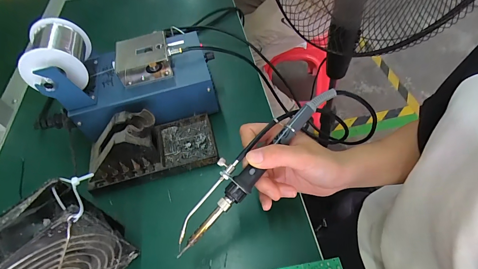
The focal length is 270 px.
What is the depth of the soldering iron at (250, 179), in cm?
25.9
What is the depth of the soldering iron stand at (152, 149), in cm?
33.9
